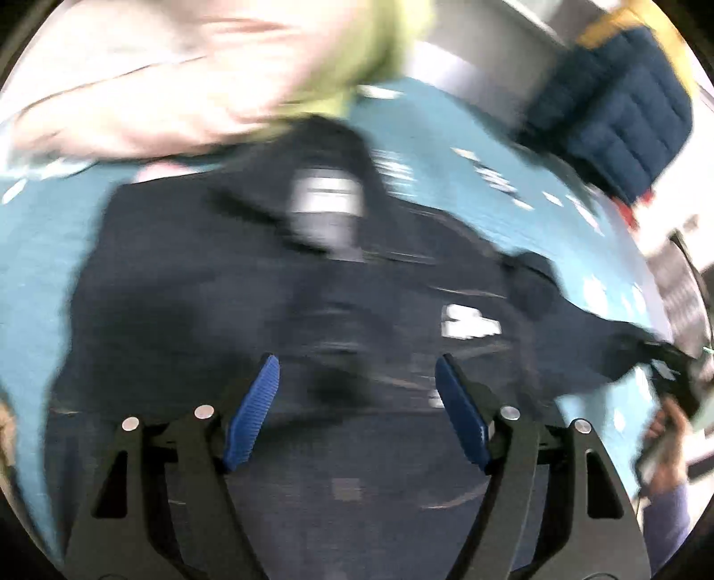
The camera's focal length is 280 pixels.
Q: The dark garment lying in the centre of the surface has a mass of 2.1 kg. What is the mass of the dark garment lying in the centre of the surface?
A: 2.1 kg
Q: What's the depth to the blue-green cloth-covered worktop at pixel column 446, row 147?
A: approx. 41.8 cm
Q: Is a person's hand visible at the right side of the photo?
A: Yes, a person's hand is visible at the right side.
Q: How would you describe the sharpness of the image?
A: Somewhat blurry, with soft detail
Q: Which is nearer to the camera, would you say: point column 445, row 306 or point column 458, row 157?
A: point column 445, row 306
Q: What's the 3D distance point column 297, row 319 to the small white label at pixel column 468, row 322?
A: approx. 14.5 cm
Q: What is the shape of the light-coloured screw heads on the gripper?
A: Round
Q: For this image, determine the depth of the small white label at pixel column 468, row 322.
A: approx. 22.7 cm
